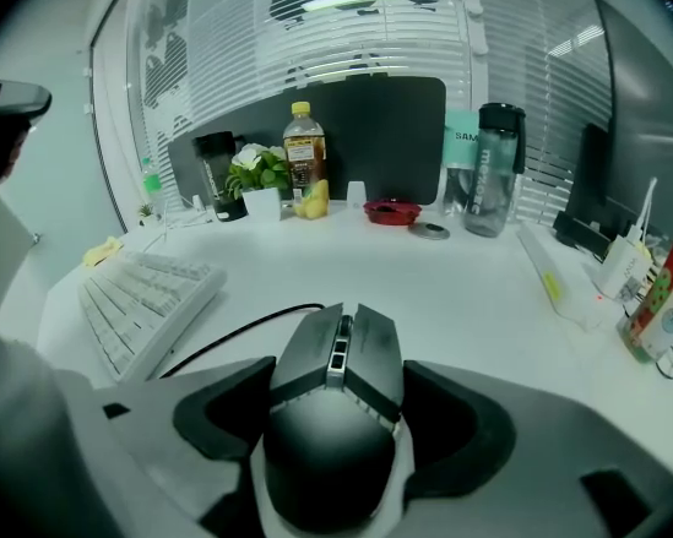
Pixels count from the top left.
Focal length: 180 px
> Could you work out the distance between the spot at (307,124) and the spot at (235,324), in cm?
30.6cm
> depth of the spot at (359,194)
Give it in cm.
35.7cm
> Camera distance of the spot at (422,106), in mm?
231mm
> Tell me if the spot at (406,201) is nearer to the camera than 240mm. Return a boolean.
False
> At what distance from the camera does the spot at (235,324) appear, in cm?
14.9cm
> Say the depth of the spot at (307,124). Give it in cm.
25.4cm
